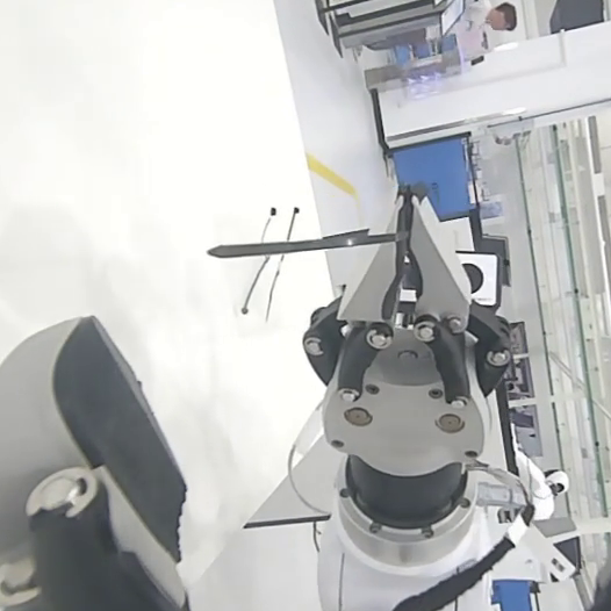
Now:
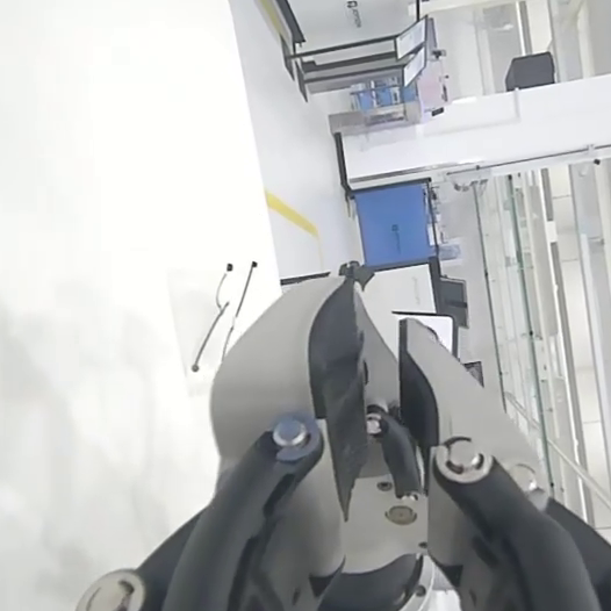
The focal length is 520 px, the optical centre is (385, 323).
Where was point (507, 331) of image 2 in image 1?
[551, 290]
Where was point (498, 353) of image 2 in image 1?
[542, 312]
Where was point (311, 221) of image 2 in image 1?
[349, 181]
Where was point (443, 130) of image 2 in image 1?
[483, 80]
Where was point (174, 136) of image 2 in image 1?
[218, 82]
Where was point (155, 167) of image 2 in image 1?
[200, 113]
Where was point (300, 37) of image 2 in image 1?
out of view
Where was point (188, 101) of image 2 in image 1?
[229, 47]
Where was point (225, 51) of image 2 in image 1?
out of view
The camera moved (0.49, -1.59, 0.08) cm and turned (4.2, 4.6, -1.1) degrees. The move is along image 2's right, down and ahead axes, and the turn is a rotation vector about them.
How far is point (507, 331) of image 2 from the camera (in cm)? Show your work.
Same point in image 1: (551, 290)
Lens distortion: small
Corrected for the turn = (551, 290) rotated by (-4.2, -4.6, 1.1) degrees = (506, 331)
Shift in x = 506 - 507 = -1 px, too small to triangulate
Estimated depth ~ 560.1 cm
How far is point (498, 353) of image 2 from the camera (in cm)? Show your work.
Same point in image 1: (542, 312)
Lens distortion: small
Corrected for the turn = (542, 312) rotated by (-4.2, -4.6, 1.1) degrees = (497, 353)
Shift in x = 497 - 498 = -1 px, too small to triangulate
Estimated depth ~ 562.2 cm
